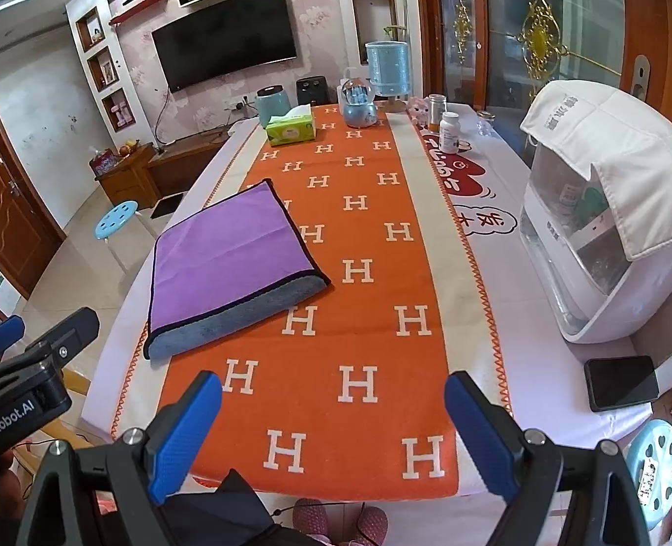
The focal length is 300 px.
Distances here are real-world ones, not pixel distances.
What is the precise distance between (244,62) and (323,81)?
65.2 cm

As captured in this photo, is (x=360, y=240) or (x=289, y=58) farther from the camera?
(x=289, y=58)

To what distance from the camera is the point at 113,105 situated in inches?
74.05

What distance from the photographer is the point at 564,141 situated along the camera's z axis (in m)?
0.245

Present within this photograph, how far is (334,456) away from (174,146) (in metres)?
2.749

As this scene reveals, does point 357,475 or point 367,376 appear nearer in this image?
point 357,475

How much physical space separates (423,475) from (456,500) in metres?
0.773

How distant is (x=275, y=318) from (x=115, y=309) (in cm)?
172.1

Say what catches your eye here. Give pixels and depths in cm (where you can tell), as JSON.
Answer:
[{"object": "black phone", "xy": [622, 382]}, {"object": "white pill bottle", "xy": [450, 132], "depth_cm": 63.1}, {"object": "towel", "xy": [229, 266], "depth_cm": 48.3}, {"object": "white appliance", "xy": [593, 256]}]

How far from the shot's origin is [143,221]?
1.473m

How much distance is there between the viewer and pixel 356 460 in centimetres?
26.8

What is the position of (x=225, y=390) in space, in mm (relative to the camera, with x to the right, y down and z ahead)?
(-139, 147, 339)

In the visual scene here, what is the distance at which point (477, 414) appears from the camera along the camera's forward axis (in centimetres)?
8.5

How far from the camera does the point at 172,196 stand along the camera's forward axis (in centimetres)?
230.9

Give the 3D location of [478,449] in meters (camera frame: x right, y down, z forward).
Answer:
(0.049, 0.059, 0.080)

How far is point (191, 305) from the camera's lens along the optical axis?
435 mm

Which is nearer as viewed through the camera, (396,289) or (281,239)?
(396,289)

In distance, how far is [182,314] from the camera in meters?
0.425
